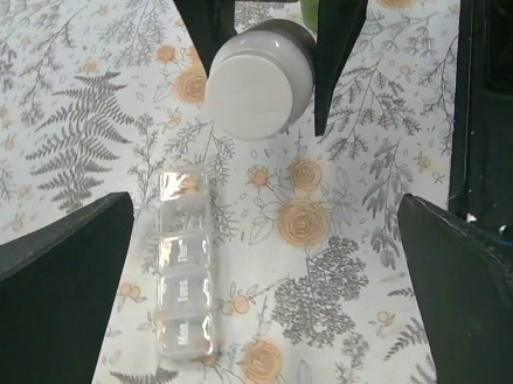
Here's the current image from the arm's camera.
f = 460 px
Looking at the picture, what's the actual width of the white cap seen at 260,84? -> 1.9 inches
